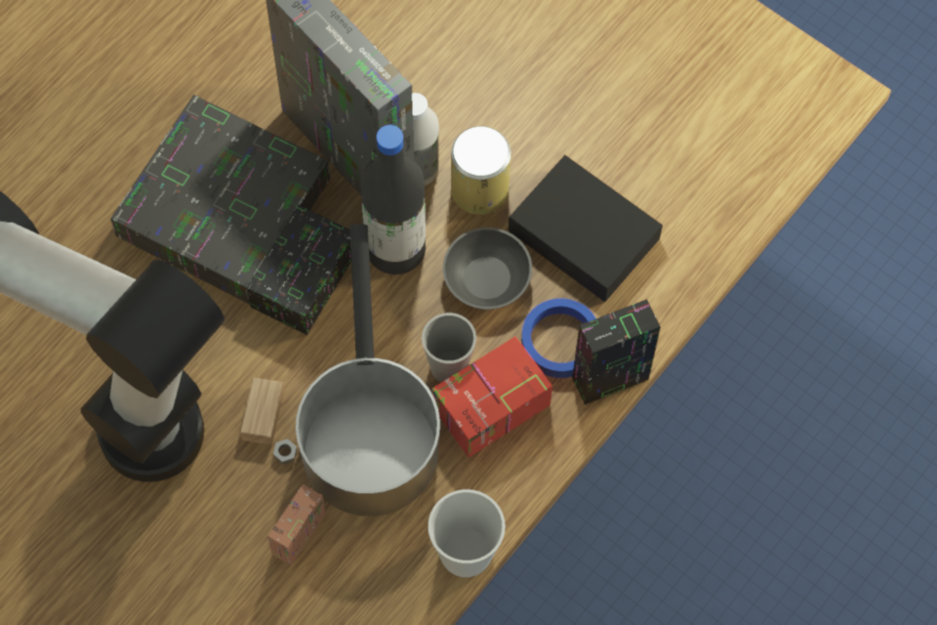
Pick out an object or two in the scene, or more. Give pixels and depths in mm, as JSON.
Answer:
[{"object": "box", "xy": [218, 195], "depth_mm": 2767}]

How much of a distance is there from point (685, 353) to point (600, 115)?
866 mm

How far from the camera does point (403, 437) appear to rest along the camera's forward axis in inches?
106.09

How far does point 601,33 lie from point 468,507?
2.309 ft

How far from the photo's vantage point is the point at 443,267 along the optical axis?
2.752 m

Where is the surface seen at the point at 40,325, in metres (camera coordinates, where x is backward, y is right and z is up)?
(-2.753, -0.534, -0.016)

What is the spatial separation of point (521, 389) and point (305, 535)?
311 millimetres

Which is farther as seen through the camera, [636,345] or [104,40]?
[104,40]

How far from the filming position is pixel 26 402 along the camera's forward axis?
2.713 m

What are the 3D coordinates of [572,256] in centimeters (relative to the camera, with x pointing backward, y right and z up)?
(-274.8, 12.9, 7.0)

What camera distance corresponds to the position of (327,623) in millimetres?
2606

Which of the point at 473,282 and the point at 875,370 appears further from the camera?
the point at 875,370

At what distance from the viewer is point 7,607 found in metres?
2.611

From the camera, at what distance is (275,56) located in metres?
2.736

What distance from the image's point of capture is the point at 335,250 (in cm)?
272.9

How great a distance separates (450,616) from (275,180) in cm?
59.4

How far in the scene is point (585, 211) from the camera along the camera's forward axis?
277.3 centimetres

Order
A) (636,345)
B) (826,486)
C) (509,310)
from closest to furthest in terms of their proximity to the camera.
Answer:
(636,345), (509,310), (826,486)
